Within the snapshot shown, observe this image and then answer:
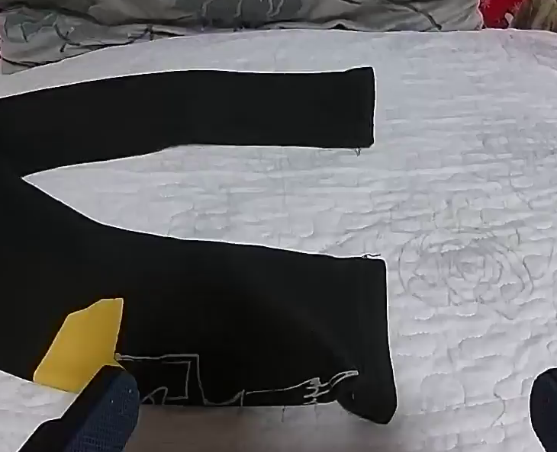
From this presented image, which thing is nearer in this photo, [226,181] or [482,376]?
[482,376]

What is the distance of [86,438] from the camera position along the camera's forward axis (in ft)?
0.276

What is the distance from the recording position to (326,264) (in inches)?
10.89

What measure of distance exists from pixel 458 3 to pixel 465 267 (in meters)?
0.385

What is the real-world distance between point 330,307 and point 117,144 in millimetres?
225

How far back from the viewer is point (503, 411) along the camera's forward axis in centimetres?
21.6

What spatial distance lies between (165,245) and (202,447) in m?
0.131

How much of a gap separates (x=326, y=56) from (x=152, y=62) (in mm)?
187

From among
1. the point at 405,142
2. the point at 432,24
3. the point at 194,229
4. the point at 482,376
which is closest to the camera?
the point at 482,376

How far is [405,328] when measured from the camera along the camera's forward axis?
0.256 metres

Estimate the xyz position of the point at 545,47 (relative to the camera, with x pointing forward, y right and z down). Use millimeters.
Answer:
(489, 327, -227)

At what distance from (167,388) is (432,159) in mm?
252

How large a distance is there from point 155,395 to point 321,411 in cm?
8.8

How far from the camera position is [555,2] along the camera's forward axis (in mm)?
674

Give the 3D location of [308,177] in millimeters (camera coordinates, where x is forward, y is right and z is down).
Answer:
(339, 22, -35)

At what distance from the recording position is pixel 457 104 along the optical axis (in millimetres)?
398

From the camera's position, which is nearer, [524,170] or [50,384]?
[50,384]

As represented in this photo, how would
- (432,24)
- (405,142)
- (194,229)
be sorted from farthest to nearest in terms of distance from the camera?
(432,24) > (405,142) > (194,229)

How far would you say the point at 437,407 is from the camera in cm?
22.3

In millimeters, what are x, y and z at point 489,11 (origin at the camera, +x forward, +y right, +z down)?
(569, 291, -308)

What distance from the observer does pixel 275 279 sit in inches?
10.65

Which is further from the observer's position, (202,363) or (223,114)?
(223,114)

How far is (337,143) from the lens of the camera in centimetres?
36.1
